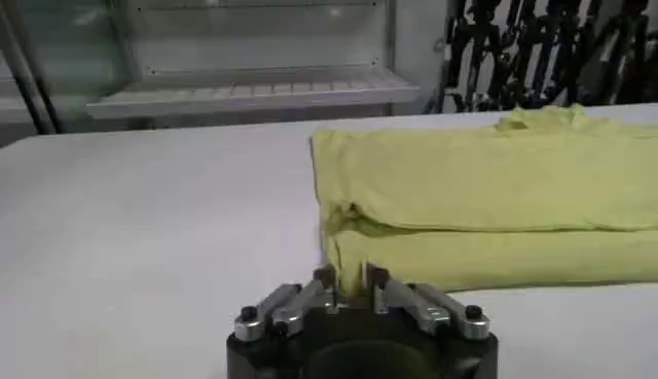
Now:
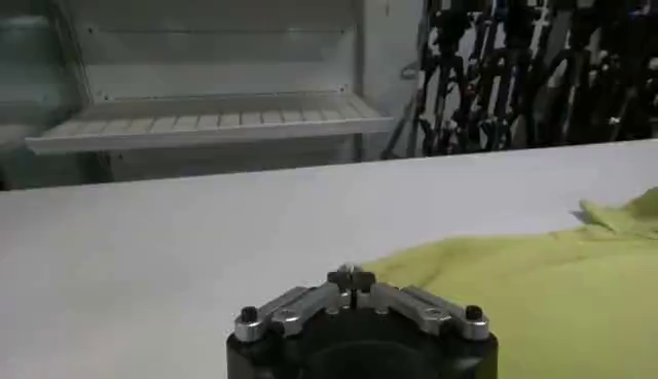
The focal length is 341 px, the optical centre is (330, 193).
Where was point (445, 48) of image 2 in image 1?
[480, 18]
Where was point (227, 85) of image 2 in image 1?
[262, 60]
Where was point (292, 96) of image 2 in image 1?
[324, 69]
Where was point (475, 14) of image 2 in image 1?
out of view
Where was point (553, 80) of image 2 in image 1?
[605, 53]
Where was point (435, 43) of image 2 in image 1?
[469, 12]
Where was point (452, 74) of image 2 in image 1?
[487, 43]
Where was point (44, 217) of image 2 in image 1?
[99, 153]
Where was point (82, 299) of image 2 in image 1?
[126, 204]
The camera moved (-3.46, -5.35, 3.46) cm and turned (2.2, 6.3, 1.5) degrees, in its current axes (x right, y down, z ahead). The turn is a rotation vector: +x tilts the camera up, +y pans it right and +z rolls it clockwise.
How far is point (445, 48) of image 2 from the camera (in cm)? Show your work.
Match in image 1: (480, 18)
Lens distortion: small
With the camera's turn undone = (480, 18) rotated by (-2.2, -6.3, -1.5) degrees = (431, 38)
Disparity in x = 431 − 445 = -14 px
Pixels from centre = 431 − 330 = 101 px
Depth = (focal length × move right − pixels from centre × move ahead) ÷ disparity = (341 × (-3.46) − 101 × 3.46) ÷ (-14) = (-1179.86 − 349.46) ÷ (-14) = -1529.32 ÷ (-14) = 109.2 cm
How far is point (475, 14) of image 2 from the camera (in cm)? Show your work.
Match in image 1: out of view, so can't triangulate
Estimated depth ≈ 95.4 cm
